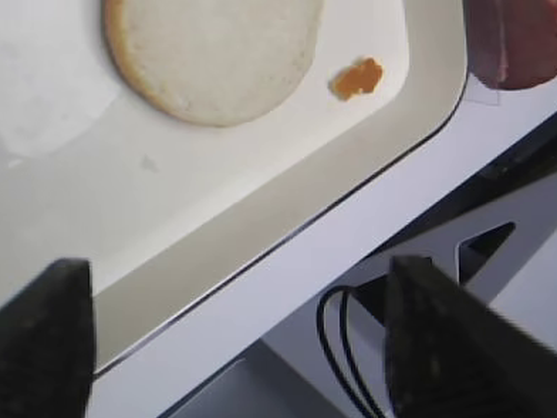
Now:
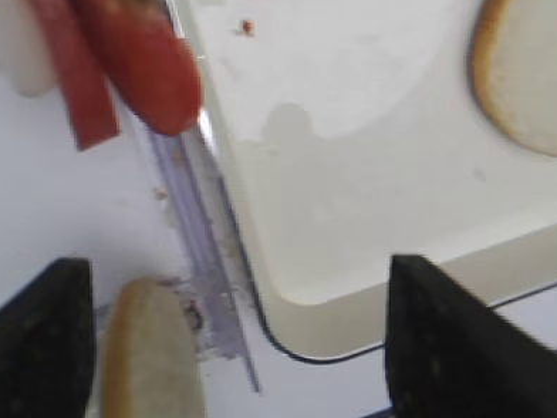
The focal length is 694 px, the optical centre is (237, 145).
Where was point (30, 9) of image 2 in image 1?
out of view
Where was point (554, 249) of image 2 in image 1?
[244, 227]
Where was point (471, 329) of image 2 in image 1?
on the gripper
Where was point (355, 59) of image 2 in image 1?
out of view
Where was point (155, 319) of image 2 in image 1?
out of view
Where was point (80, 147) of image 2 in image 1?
out of view
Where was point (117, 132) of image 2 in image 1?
out of view
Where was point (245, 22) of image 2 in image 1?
out of view
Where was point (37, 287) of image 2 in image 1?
on the gripper
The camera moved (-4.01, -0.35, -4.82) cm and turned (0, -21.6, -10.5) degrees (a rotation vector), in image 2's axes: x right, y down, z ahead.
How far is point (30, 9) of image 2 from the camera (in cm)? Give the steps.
In image 1: out of view, so can't triangulate
Depth ≈ 17.9 cm
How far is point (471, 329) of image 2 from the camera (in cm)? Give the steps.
In image 1: it moves with the camera, so can't triangulate
Depth ≈ 9.0 cm
